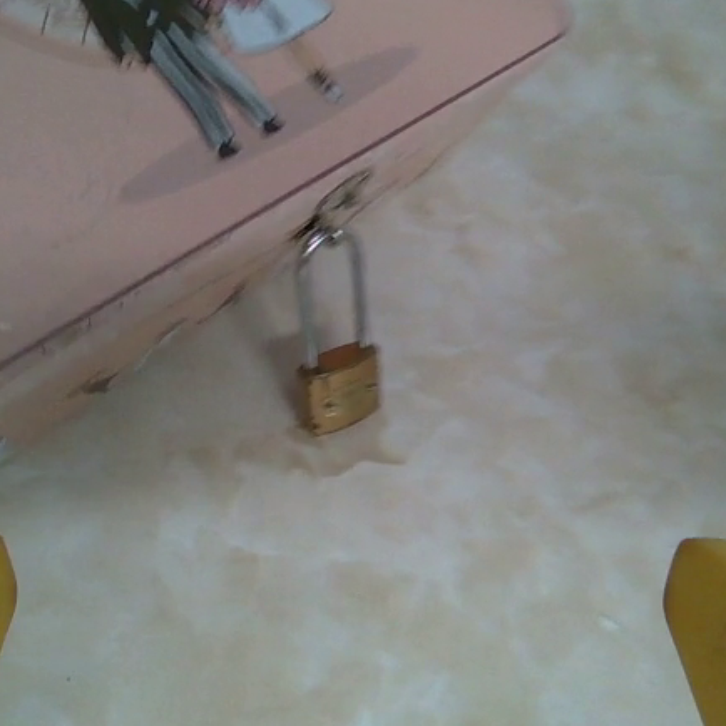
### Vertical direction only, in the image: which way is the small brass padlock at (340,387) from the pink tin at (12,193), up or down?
Down

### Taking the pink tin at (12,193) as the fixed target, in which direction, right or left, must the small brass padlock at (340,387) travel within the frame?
Left

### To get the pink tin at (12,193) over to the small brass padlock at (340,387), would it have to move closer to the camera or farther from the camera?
Farther

